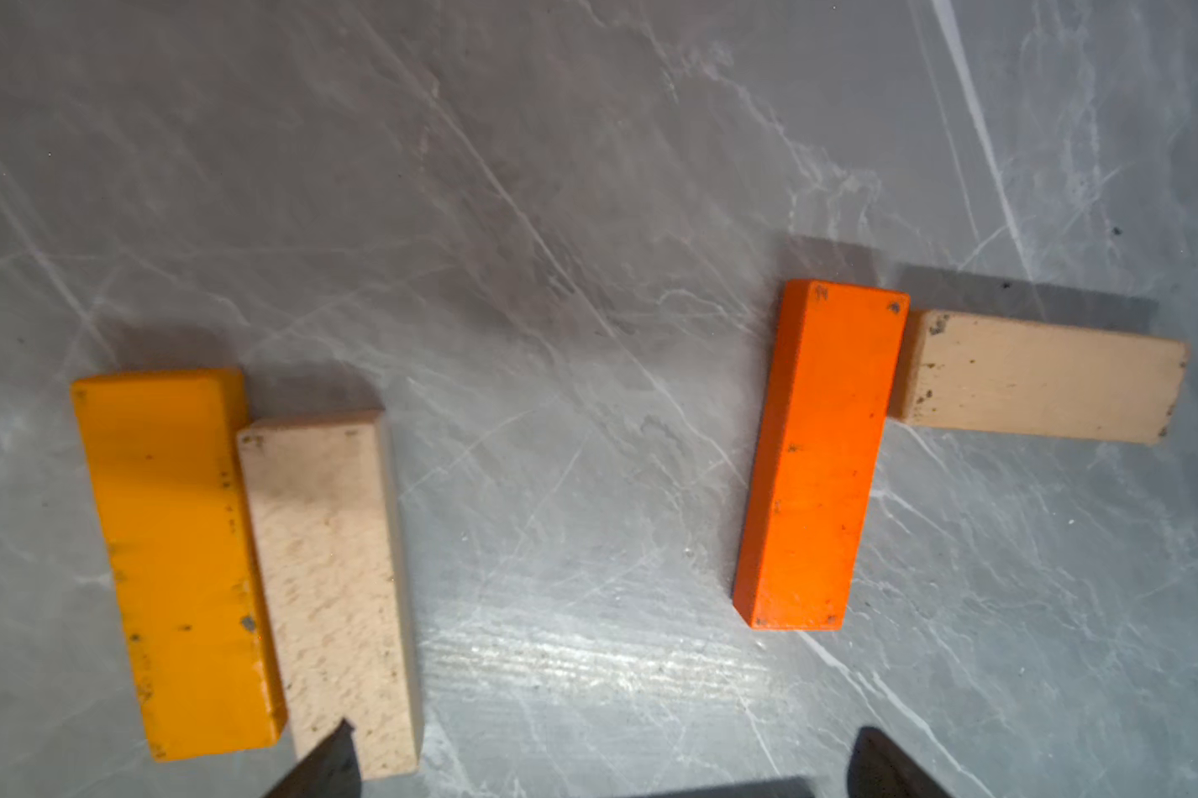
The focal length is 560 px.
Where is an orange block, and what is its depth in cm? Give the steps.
Position in the image: (837, 350)
Endpoints: (786, 628), (849, 285)
Size in pixels = sqrt((849 - 786)^2 + (628 - 285)^2) = 349 px
Actual size: about 8.9 cm
Distance from the camera = focal length * actual size / size in pixels = 560 * 8.9 / 349 = 14.3 cm
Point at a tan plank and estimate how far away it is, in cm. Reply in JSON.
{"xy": [993, 375], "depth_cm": 15.4}
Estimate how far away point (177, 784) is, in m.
0.15
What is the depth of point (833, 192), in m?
0.15
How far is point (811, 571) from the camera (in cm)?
15.8
